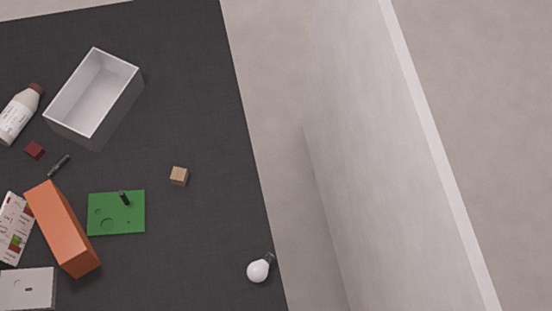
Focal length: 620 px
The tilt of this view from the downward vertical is 24 degrees.
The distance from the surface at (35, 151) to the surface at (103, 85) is 0.19 metres.
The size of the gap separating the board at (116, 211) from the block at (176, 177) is 0.05 metres.
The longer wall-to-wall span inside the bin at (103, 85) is 0.16 metres.
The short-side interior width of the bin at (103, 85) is 0.10 metres.
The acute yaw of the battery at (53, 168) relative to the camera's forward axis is 36 degrees.
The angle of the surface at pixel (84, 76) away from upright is 0 degrees.
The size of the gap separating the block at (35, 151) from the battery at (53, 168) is 0.03 metres.
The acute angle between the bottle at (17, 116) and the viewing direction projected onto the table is 24 degrees.
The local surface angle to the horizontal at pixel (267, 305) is 0 degrees.
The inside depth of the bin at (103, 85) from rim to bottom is 0.07 metres.
